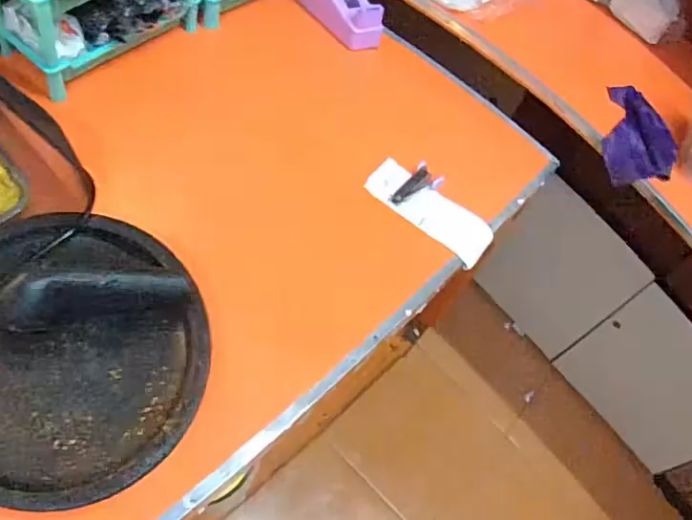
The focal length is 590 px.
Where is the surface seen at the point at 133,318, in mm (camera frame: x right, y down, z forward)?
(-224, 59, 591)

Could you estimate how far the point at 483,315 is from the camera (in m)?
1.760

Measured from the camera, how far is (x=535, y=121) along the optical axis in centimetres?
138.3

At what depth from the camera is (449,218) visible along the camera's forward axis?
2.803 ft

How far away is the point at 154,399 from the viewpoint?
56.1 centimetres

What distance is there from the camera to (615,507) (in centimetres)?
155.9

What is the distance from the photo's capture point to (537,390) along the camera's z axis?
170.9 centimetres

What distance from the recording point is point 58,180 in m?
0.674

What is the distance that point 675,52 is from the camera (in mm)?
1251

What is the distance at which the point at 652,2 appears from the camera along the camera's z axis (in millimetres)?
1215
